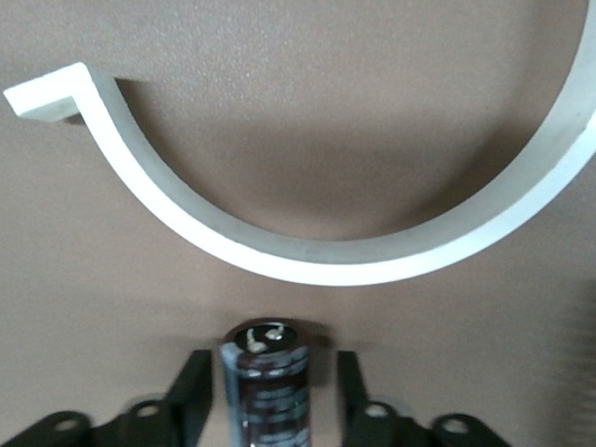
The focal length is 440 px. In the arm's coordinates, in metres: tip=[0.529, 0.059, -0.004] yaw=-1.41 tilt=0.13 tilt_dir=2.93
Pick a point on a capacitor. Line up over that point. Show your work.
Capacitor: at (265, 352)
Going straight down, the gripper lands at: (272, 389)
Error right in the picture ≈ 0.000 m
Error up in the picture ≈ 0.026 m
Picture right, in the arm's axes = (cos(yaw), sin(yaw)) = (cos(-1.41), sin(-1.41)) = (0.160, -0.987)
Picture up, in the arm's axes = (-sin(yaw), cos(yaw)) = (0.987, 0.160)
Move = error right × picture right + error up × picture up = 0.000 × (0.160, -0.987) + 0.026 × (0.987, 0.160) = (0.026, 0.004) m
Goal = tip + move = (0.529, 0.059) + (0.026, 0.004) = (0.555, 0.063) m
Length of the move = √(0.026² + 0.004²) = 0.026 m
Lined up before moving (within 0.02 m)? 0.026 ≥ 0.02, so no
